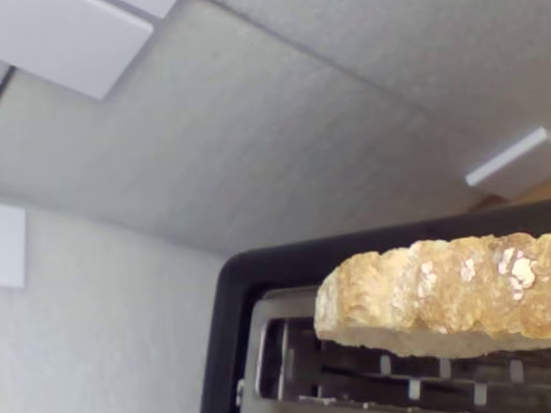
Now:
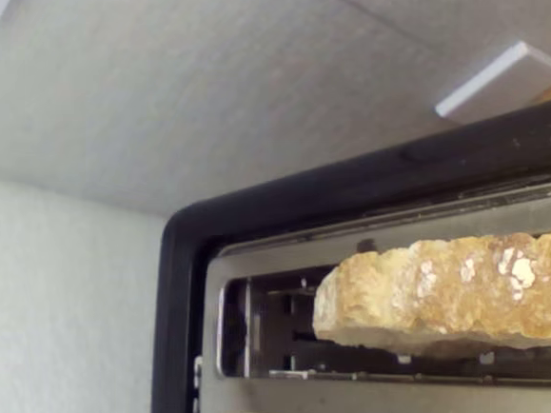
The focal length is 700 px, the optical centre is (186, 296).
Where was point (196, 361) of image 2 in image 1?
[239, 383]
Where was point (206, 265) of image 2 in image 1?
[252, 304]
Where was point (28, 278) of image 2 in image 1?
[104, 302]
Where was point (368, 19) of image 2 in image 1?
[405, 107]
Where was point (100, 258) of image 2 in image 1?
[165, 288]
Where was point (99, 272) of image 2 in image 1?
[163, 300]
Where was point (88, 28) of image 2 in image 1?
[172, 107]
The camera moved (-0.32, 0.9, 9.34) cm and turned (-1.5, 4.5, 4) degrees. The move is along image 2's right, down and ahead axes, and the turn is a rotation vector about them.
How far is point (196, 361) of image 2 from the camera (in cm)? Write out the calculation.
Match in image 1: (239, 383)
Lens distortion: small
Without the rotation = (239, 383) rotated by (1.5, -4.5, -4) degrees = (189, 362)
Parallax in x = 189 - 196 = -7 px, too small to triangulate
Depth by eye: about 42.1 cm
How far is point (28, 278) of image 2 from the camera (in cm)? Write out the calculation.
Match in image 1: (104, 302)
Lens distortion: small
Without the rotation = (104, 302) rotated by (1.5, -4.5, -4) degrees = (48, 291)
Parallax in x = 48 - 28 = 20 px
Pixels from centre = 48 - 186 = -138 px
Depth = (focal length * move right - pixels from centre * move ahead) / parallax = (700 * (-0.32) - (-138) * 9.34) / 20 = (-224 - (-1288.92)) / 20 = 1064.92 / 20 = 53.2 cm
